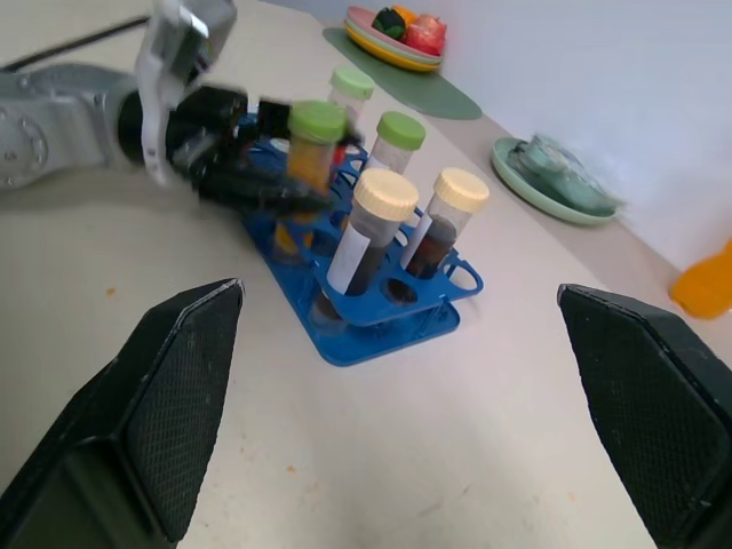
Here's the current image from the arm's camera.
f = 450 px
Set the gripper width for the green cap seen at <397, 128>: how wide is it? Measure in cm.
Close to 3.4 centimeters.
